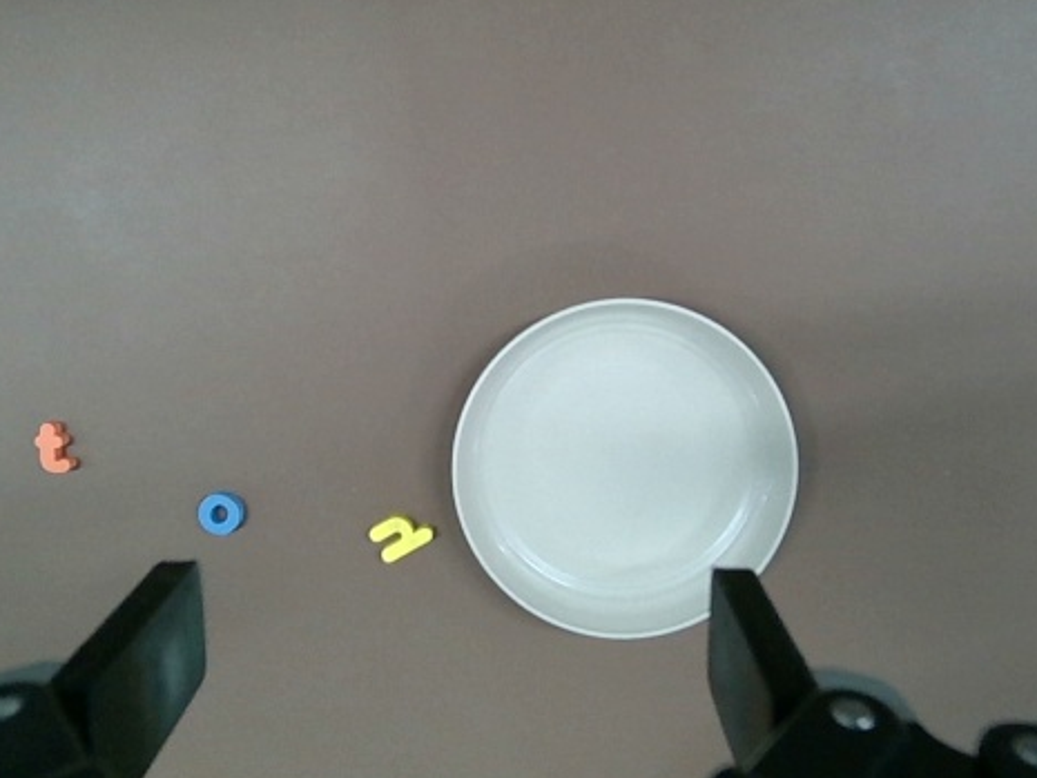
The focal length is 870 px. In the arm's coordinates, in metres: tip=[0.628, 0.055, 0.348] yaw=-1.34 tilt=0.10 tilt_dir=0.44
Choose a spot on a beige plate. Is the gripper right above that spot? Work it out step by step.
Beige plate: pixel (625, 467)
Where the gripper would land: (508, 365)
Offset right in the image: about 0.067 m
Offset up in the image: about -0.064 m
Image right, in the arm's axes = (cos(yaw), sin(yaw)) = (cos(-1.34), sin(-1.34)) = (0.229, -0.973)
Image up, in the arm's axes = (-sin(yaw), cos(yaw)) = (0.973, 0.229)
Move = offset right * image right + offset up * image up = 0.067 * (0.229, -0.973) + (-0.064) * (0.973, 0.229) = (-0.047, -0.080) m
Target = tip + move = (0.628, 0.055) + (-0.047, -0.080) = (0.581, -0.025) m
Distance to move = sqrt((-0.047)^2 + (-0.080)^2) = 0.093 m
Lined up (within 0.02 m)? 0.093 >= 0.02, so no
